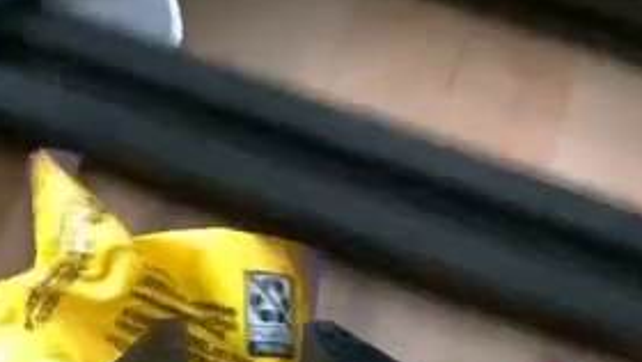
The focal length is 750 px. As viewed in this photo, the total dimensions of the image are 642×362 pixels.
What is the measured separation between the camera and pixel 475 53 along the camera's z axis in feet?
0.486

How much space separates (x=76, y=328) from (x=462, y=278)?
61 millimetres

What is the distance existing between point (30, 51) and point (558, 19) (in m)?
0.098

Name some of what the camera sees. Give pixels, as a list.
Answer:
- yellow packet [122,326]

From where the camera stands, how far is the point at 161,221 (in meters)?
0.129

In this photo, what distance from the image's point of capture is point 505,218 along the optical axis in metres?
0.129

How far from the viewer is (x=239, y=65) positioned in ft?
0.462

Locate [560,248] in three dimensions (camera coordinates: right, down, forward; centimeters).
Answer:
(3.8, 1.1, 13.0)

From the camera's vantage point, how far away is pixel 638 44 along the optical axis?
0.152 m

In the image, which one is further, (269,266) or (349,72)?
(349,72)

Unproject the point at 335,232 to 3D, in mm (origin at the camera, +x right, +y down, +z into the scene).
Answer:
(2, 8, 124)

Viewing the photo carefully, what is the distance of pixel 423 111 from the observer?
0.143m

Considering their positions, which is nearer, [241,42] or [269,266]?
[269,266]

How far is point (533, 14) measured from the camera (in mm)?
152

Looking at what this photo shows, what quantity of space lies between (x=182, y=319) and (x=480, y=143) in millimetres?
66

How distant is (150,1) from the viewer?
128 millimetres

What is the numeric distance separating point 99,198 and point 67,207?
0.063 feet

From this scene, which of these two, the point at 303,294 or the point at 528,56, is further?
the point at 528,56
